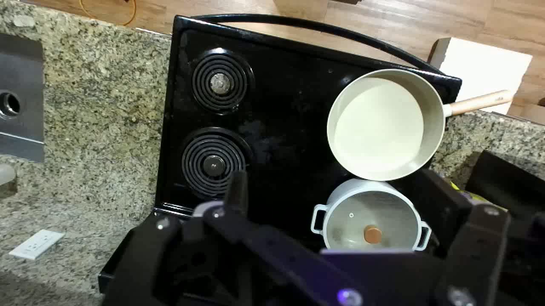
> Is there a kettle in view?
No, there's no kettle.
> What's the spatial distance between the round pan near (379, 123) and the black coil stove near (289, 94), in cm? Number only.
20.8
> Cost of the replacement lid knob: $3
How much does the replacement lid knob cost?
The replacement lid knob costs $3.
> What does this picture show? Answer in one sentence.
A dark gripper is over a black electric stove set in a speckled stone countertop, with a pale frying pan and a white pot with a clear lid on the stove.
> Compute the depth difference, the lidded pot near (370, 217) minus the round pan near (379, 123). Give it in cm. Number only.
11.5
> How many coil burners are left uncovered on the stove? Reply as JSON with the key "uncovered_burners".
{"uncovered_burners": 2}
